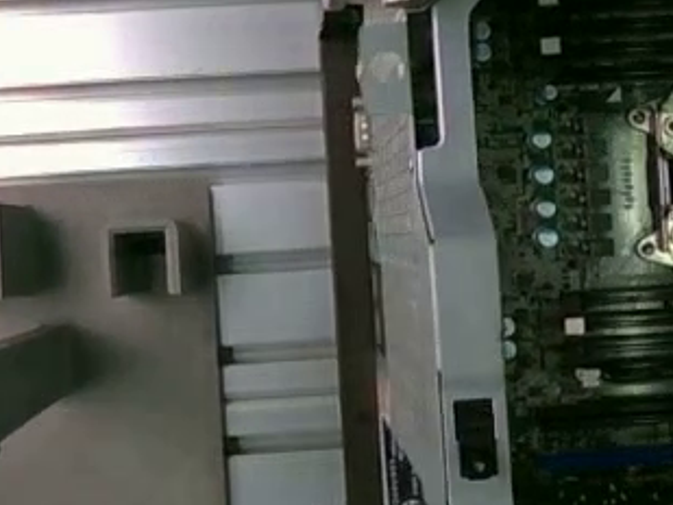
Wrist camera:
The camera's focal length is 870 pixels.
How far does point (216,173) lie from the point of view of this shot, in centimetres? Roughly 38.0 cm from the viewpoint.
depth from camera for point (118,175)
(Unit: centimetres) Looks like 37.7 cm.
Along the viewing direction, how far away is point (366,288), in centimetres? Looks like 36.7 cm.
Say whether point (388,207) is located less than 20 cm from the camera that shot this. no
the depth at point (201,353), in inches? It's about 14.8 in away.
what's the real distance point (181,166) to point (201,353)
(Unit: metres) ~0.082 m
